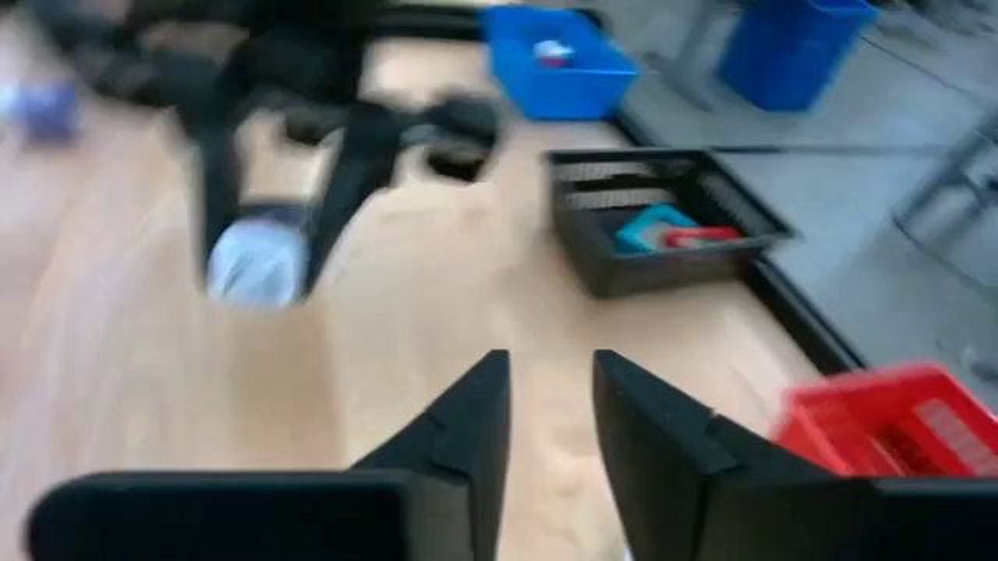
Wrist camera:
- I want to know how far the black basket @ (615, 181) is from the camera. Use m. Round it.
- 0.39 m
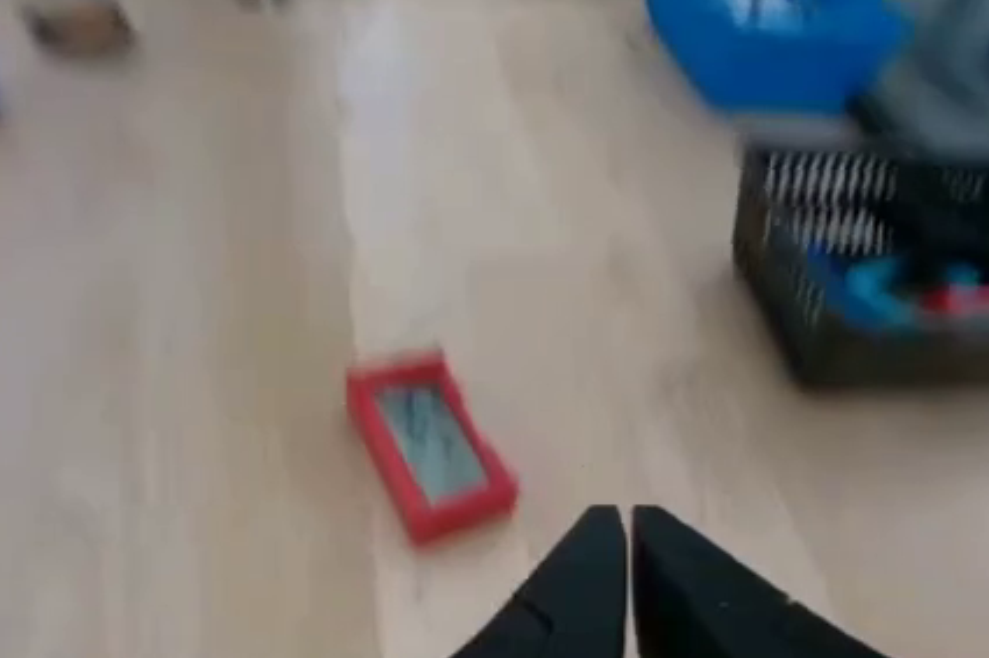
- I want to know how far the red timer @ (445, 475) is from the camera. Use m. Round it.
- 0.24 m
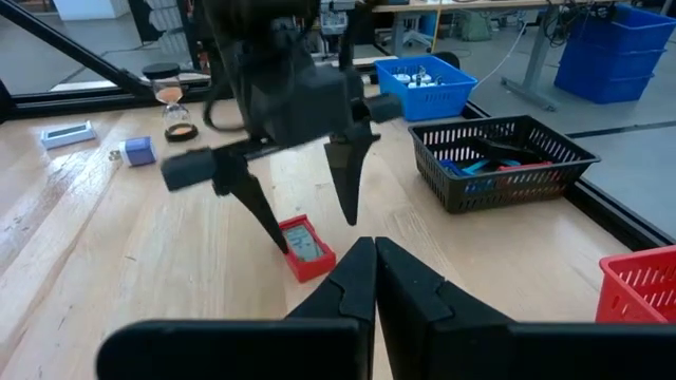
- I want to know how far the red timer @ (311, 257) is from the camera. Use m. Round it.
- 0.29 m
